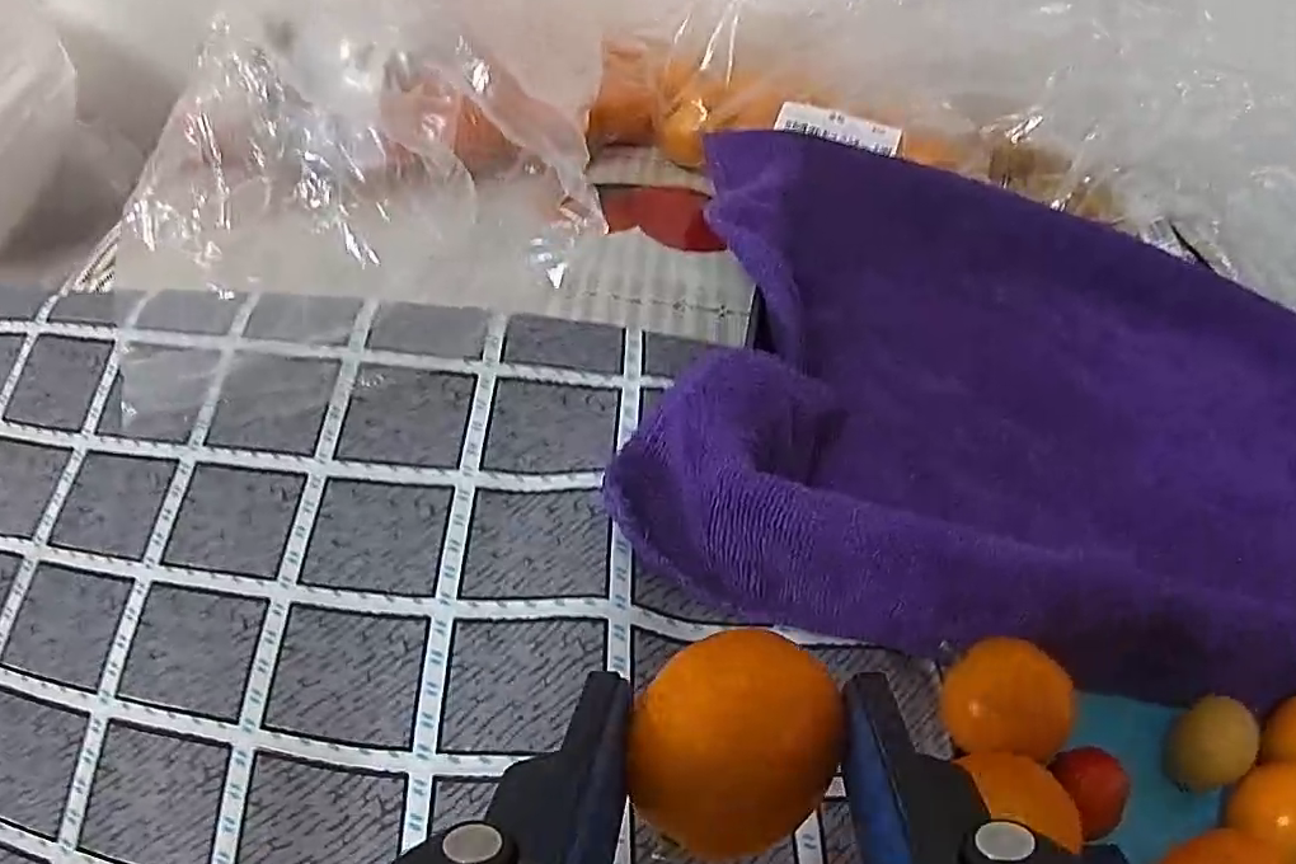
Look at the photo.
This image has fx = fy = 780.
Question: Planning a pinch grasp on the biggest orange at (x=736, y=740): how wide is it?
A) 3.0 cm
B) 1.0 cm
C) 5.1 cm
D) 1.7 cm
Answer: A

